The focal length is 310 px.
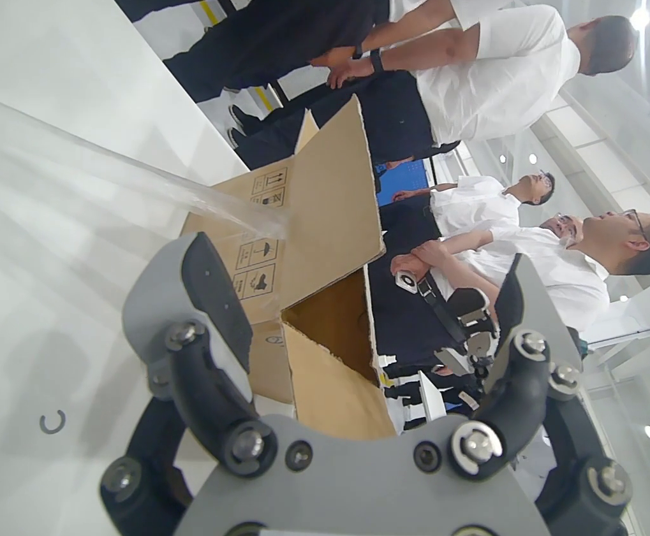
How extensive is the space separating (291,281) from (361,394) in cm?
19.8

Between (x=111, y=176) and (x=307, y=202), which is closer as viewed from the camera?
(x=111, y=176)

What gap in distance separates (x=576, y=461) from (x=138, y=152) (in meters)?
0.467

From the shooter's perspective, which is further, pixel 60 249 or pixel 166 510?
pixel 60 249

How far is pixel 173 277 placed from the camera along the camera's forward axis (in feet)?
0.298

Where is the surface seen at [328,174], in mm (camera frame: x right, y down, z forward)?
(4, -95, 306)

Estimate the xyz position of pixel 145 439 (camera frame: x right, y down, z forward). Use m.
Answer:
(-0.044, 0.042, 0.080)

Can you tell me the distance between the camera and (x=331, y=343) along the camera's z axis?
22.56 inches

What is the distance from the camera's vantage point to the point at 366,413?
372 mm

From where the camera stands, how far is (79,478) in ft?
0.842

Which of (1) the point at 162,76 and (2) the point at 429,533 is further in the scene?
(1) the point at 162,76

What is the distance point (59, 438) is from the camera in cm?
25.2

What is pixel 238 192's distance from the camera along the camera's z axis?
0.407m

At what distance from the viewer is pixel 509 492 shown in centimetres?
5.3

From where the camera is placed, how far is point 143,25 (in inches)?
51.38

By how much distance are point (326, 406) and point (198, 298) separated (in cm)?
22.4

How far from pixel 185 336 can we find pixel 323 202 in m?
0.230

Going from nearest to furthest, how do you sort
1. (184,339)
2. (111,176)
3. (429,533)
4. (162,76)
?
(429,533)
(184,339)
(111,176)
(162,76)

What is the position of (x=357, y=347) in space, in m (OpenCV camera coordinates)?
(0.057, 0.136, 0.535)

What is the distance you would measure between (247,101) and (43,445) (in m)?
2.263

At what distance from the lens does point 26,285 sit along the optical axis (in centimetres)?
25.6

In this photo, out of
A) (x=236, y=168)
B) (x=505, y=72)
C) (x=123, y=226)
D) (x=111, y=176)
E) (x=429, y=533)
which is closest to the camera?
(x=429, y=533)

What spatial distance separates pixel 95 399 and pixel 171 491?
0.900 ft
